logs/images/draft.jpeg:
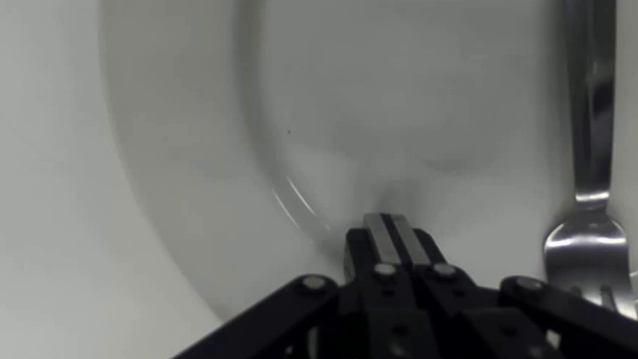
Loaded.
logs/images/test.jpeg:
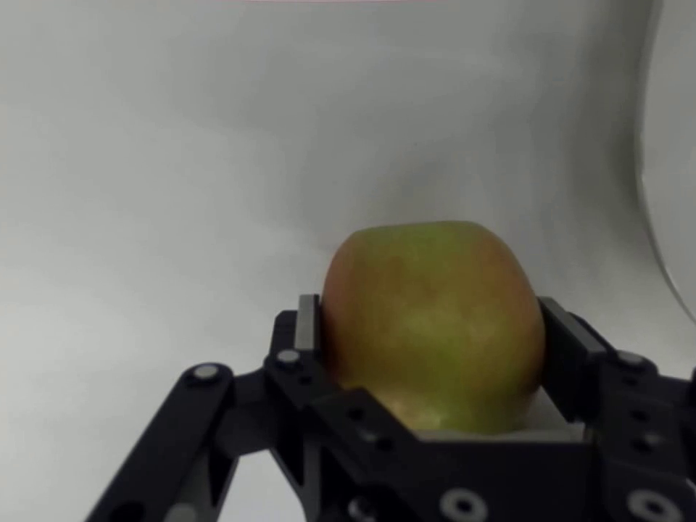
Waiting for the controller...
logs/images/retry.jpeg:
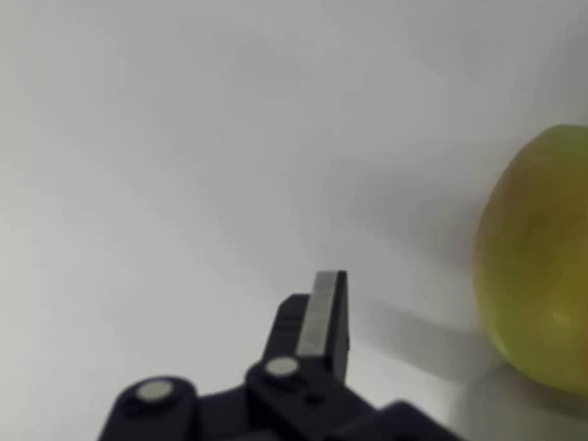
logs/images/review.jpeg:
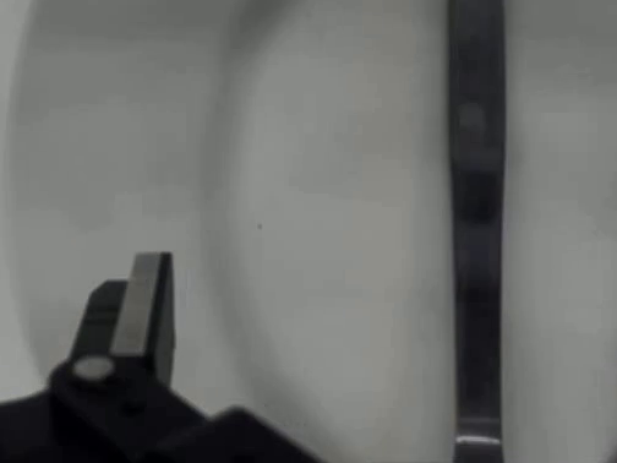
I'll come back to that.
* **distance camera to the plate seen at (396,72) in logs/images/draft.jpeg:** 6.5 inches
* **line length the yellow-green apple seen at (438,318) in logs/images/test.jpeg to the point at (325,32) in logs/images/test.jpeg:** 3.6 inches
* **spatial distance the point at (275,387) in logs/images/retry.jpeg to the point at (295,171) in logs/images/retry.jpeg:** 4.6 inches
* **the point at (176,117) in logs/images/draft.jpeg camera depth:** 7.0 inches
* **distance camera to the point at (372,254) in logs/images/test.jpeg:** 5.7 inches
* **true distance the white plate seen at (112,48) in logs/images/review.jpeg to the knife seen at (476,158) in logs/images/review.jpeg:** 3.4 inches
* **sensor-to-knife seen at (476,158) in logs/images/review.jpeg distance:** 7.3 inches
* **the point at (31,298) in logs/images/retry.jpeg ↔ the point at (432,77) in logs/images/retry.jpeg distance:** 6.3 inches
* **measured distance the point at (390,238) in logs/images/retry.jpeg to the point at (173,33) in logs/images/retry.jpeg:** 3.6 inches
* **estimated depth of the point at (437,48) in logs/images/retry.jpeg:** 7.9 inches
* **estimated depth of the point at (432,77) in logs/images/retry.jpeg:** 8.0 inches
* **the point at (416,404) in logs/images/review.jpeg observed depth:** 7.6 inches
